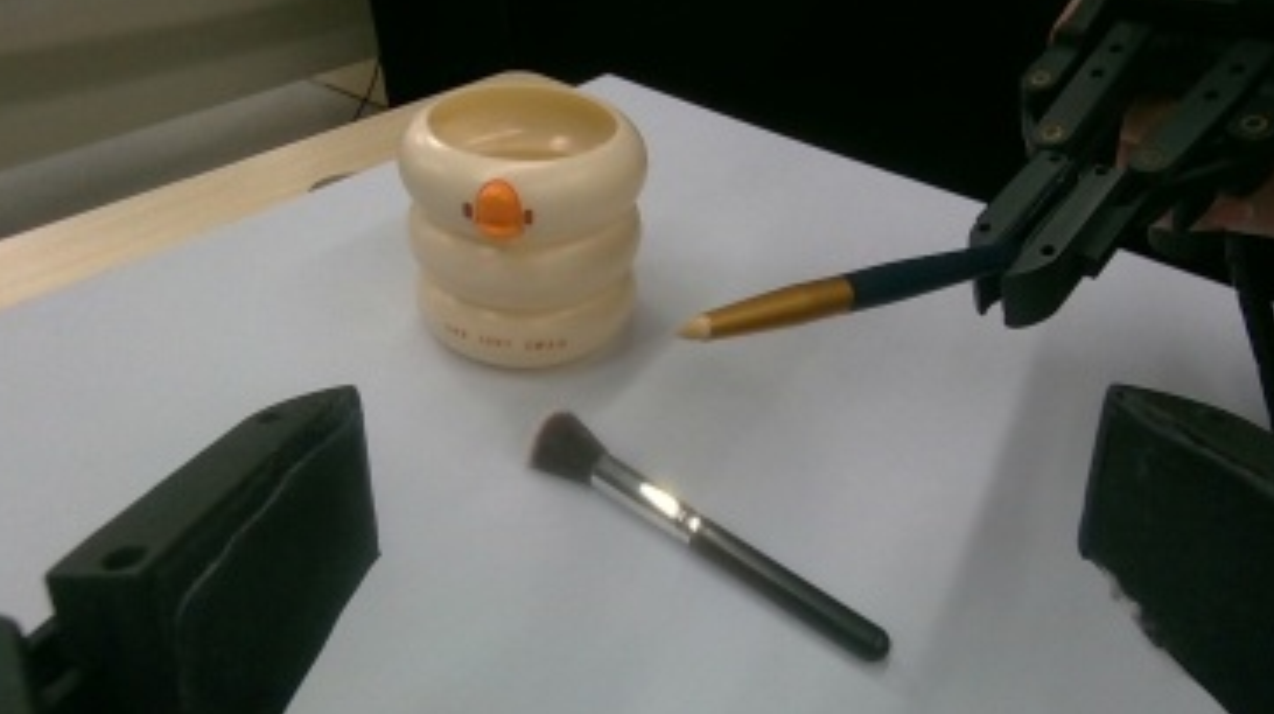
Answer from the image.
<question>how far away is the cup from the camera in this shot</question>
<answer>29.6 centimeters.</answer>
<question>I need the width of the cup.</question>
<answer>9.5 centimeters.</answer>
